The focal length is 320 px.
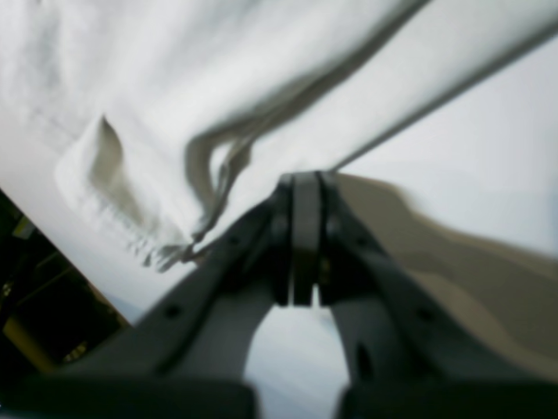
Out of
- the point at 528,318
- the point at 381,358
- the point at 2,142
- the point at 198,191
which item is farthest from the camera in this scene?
the point at 2,142

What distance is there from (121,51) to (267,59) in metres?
0.068

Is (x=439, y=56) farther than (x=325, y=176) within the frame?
No

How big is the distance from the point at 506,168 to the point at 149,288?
231 mm

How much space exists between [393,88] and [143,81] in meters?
0.093

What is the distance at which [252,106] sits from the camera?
0.104 meters

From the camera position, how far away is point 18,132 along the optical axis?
0.724 feet

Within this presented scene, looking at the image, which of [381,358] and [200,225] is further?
[200,225]

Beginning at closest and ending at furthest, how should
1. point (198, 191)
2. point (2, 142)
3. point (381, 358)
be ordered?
point (381, 358)
point (198, 191)
point (2, 142)

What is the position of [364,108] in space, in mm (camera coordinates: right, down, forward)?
(26, -30, 93)

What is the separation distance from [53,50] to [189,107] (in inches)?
3.35

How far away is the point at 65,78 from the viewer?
0.155m

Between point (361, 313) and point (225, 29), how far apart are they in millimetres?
90

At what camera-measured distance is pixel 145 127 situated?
0.138m

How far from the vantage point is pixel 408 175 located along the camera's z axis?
0.313ft

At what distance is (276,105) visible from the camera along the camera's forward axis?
103 millimetres

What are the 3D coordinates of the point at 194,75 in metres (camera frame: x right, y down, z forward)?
(-0.029, -0.046, 0.111)

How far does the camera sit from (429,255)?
0.105 metres

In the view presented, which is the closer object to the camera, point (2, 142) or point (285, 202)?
point (285, 202)

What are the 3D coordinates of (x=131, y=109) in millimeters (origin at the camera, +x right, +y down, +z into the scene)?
(-62, -42, 137)

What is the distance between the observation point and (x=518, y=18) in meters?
0.065

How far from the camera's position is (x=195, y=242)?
16.4 cm

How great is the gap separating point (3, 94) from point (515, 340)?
28.4 cm
